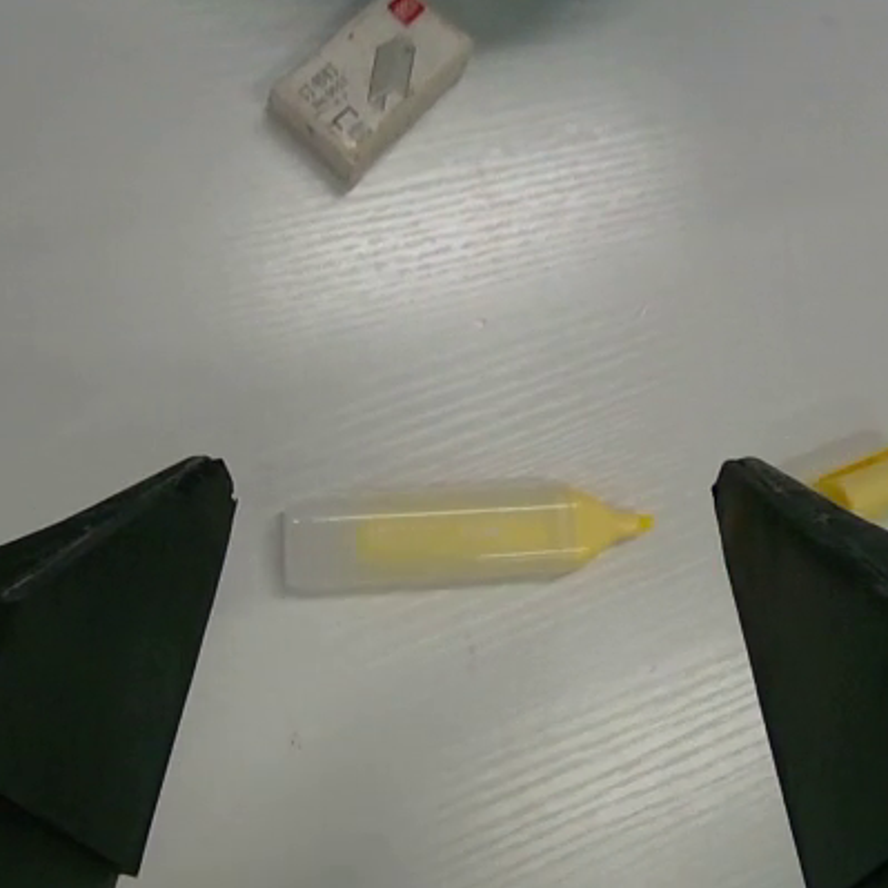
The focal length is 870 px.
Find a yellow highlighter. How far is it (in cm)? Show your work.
Location: (501, 533)
Opposite edges: (284, 547), (653, 522)
Span in the image = √((653 - 284)² + (547 - 522)²) = 370 px
Real span ≈ 10.4 cm
Depth = focal length × real span / span in the image = 870 × 10.4 / 370 = 24.5 cm
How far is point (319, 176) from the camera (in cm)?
24.8
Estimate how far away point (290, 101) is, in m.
0.234
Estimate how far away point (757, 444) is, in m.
0.272
